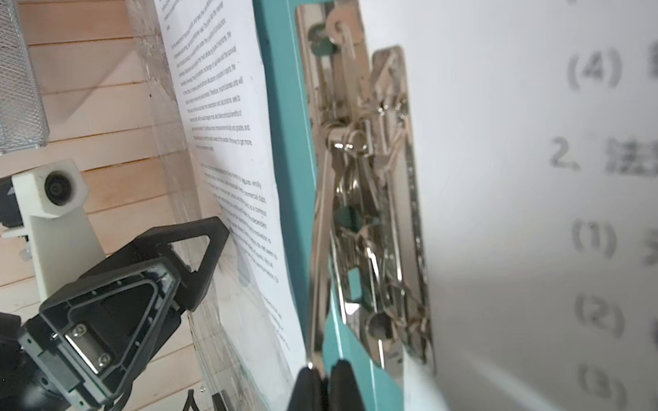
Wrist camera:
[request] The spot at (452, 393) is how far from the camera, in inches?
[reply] 3.4 inches
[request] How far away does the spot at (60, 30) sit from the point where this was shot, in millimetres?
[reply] 542 millimetres
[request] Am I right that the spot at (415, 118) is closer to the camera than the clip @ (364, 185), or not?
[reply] yes
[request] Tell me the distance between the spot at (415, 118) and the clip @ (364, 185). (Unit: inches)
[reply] 1.0 inches
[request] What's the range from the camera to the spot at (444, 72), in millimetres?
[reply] 61 millimetres
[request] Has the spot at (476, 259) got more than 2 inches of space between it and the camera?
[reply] yes
